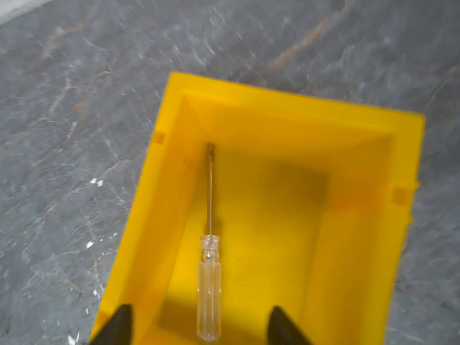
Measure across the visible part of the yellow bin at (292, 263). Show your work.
Actual size ≈ 12.1 cm
Opposite edges: (126, 225), (395, 271)
Size in the image = √((395 - 126)² + (271 - 225)²) = 273 px
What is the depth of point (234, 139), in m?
0.165
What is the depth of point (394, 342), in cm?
15.2
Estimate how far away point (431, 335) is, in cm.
14.9
